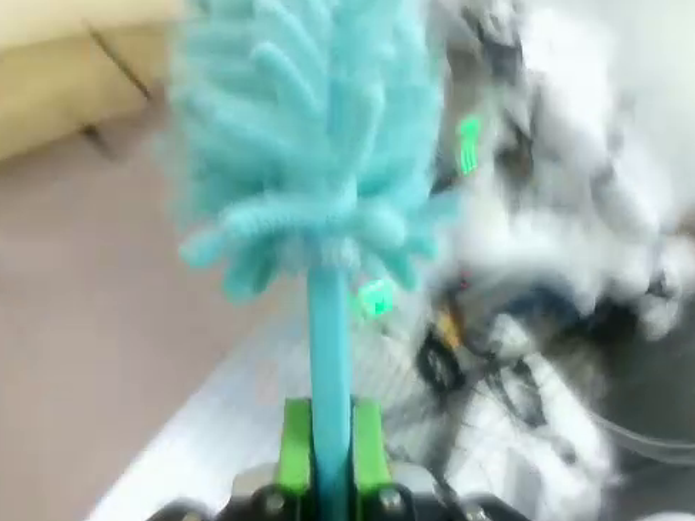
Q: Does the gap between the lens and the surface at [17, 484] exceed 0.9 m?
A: No.
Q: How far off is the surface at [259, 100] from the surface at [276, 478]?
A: 0.086 m.
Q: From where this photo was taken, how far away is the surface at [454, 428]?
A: 1.094 m.
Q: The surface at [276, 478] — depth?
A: 0.113 m.
